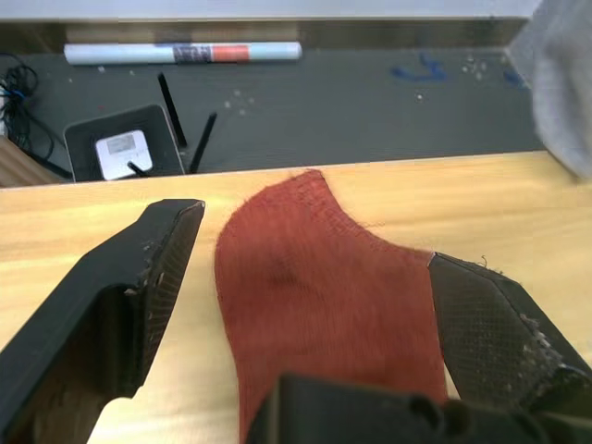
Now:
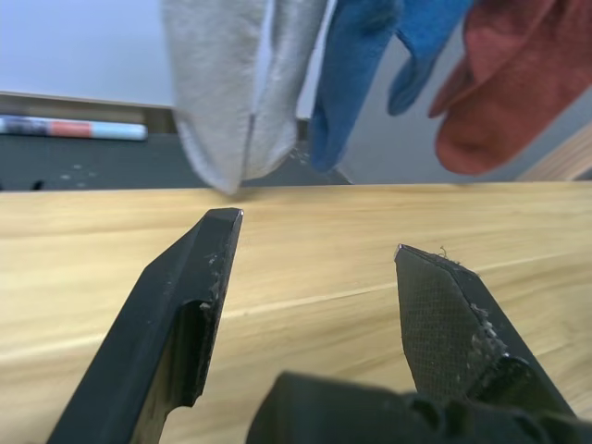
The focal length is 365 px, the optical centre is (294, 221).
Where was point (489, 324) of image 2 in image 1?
on the gripper
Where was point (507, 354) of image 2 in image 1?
on the gripper
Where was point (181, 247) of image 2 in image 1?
on the gripper
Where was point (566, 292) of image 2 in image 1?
out of view
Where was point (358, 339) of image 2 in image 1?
out of view
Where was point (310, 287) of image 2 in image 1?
out of view
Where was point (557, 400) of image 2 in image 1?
on the gripper
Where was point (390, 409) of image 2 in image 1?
on the gripper
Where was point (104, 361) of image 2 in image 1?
on the gripper
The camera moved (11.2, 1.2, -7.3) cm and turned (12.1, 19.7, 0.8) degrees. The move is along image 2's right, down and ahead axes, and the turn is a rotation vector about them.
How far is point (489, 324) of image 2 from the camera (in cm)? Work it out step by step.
In image 1: it moves with the camera, so can't triangulate
Depth ≈ 6.7 cm
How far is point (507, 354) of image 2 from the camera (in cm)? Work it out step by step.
In image 1: it moves with the camera, so can't triangulate
Depth ≈ 6.2 cm
